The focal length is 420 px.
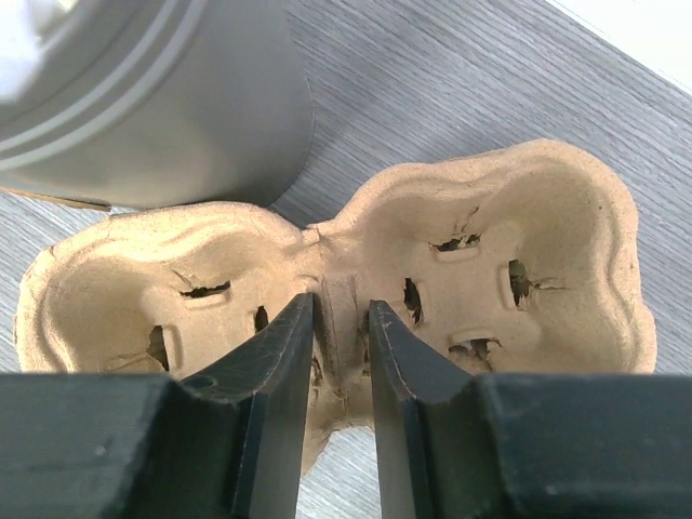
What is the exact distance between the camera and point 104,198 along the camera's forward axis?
12.1 centimetres

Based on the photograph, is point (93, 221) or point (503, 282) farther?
point (93, 221)

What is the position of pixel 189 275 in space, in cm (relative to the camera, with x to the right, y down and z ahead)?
(-6.2, 0.6, 16.5)

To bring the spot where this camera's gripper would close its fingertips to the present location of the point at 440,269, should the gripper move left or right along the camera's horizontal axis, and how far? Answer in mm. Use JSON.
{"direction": "right", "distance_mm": 42}

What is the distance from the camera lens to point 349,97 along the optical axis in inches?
8.36

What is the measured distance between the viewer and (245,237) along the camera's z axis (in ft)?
0.499

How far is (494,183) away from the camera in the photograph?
0.490ft

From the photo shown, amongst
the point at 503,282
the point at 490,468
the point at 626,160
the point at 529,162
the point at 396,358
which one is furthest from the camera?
the point at 626,160

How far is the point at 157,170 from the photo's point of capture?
0.365 feet

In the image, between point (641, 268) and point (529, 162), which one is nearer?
point (529, 162)

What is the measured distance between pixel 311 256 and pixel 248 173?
38 mm

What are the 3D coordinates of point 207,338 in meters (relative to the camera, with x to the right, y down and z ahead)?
(-0.059, 0.033, 0.176)

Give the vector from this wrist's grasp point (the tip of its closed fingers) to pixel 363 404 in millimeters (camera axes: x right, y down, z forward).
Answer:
(9, 36, 7)

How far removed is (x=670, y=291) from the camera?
0.695ft

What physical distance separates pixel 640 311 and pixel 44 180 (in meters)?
0.176

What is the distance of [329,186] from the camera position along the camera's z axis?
21.4 centimetres

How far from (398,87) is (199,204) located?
0.120 m

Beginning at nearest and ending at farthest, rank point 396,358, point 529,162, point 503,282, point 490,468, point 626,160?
1. point 490,468
2. point 396,358
3. point 529,162
4. point 503,282
5. point 626,160

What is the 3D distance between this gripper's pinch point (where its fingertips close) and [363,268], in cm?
1.7

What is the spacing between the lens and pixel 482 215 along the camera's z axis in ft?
0.544

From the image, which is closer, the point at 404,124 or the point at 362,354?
the point at 362,354

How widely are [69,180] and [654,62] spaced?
26.2 centimetres

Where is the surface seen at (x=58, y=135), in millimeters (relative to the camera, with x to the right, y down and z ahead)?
(-55, -23, 80)

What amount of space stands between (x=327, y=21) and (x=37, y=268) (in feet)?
0.559

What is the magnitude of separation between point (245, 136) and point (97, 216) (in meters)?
0.131

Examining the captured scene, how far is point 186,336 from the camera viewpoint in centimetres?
17.6

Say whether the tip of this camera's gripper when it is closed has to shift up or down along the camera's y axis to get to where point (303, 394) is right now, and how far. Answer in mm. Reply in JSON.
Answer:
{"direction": "down", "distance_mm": 19}
